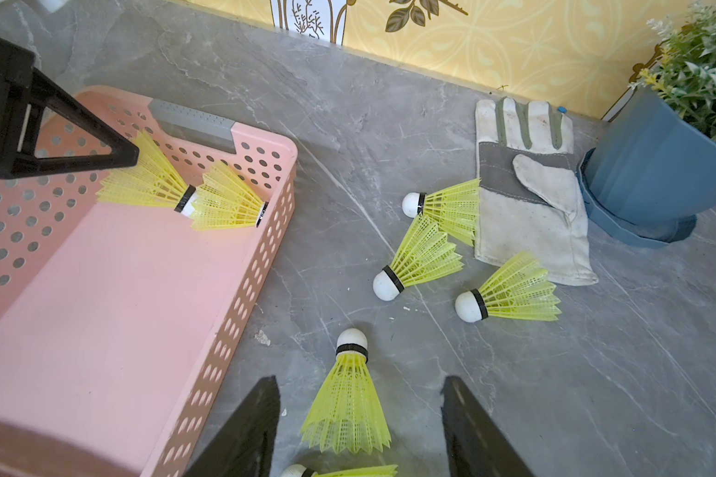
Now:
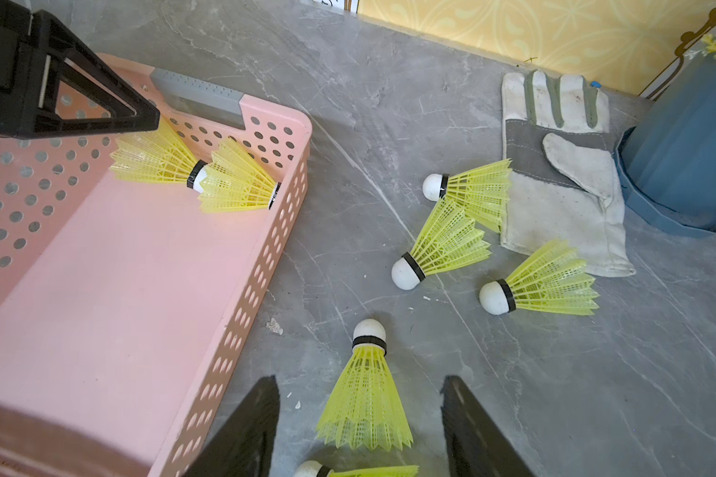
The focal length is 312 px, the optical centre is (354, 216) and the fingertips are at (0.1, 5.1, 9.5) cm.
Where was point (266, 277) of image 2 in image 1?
[255, 291]
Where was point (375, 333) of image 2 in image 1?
[357, 341]
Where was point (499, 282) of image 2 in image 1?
[472, 292]
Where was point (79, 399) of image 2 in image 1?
[71, 411]
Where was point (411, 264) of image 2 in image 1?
[391, 276]
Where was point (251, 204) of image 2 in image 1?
[239, 222]
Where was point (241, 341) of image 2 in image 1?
[230, 351]
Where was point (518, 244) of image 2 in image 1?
[490, 257]
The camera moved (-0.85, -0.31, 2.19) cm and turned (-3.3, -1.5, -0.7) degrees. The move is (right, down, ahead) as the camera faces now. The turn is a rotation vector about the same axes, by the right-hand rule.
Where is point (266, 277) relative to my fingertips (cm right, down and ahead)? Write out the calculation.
Same point in image 1: (255, 291)
Lens distortion: small
Without the rotation = (255, 291) rotated by (3.3, 1.5, 0.7) degrees = (264, 271)
Disparity in y = 271 - 277 = -6 px, too small to triangulate
Estimated depth ≈ 25.2 cm
Right of the camera ≈ -7.1 cm
Down from the camera ≈ 4.6 cm
Offset = (right, down, depth) - fingertips = (-7.1, 4.6, 25.2) - (0.1, 5.1, 9.5) = (-7.2, -0.5, 15.7) cm
Would closing now pinch that exact spot? no
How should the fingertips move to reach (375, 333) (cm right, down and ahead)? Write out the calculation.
Same point in image 1: (357, 341)
Lens distortion: small, but non-square pixels can throw off triangulation
Estimated depth ≈ 24.3 cm
Right of the camera ≈ 1.7 cm
Down from the camera ≈ 8.6 cm
Offset = (right, down, depth) - fingertips = (1.7, 8.6, 24.3) - (0.1, 5.1, 9.5) = (1.6, 3.5, 14.8) cm
Would closing now pinch that exact spot? no
